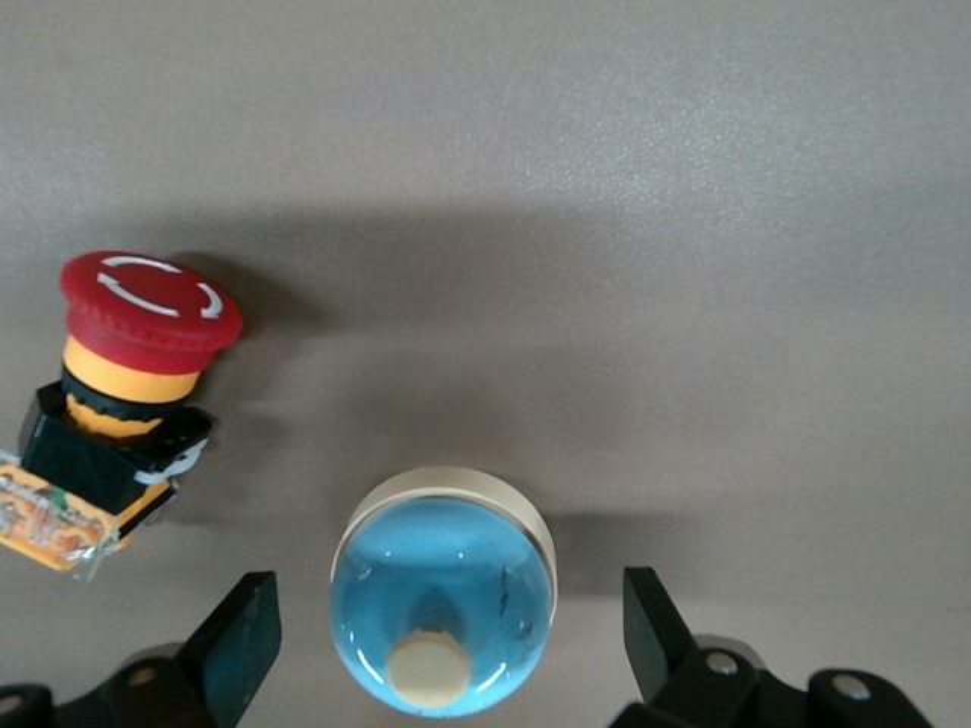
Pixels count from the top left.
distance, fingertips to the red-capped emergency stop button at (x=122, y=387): 9.6 centimetres
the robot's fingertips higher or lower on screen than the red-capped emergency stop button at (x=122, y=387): lower
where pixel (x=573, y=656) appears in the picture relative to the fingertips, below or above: below
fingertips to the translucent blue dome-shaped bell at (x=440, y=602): 2.6 centimetres
